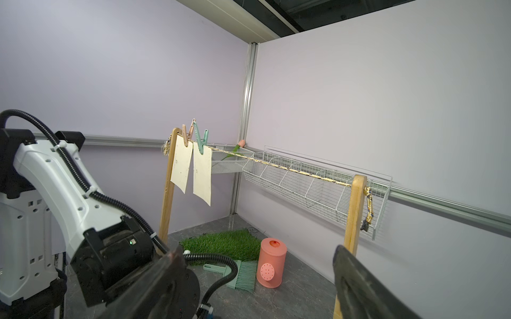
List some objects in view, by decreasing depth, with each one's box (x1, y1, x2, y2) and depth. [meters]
green artificial grass mat: [180, 228, 261, 261]; 0.743 m
green dustpan brush: [203, 260, 258, 292]; 0.620 m
wooden post: [158, 128, 186, 244]; 0.603 m
white paper card: [171, 135, 193, 193]; 0.553 m
white paper card: [193, 143, 212, 206]; 0.473 m
wooden post: [333, 175, 367, 319]; 0.213 m

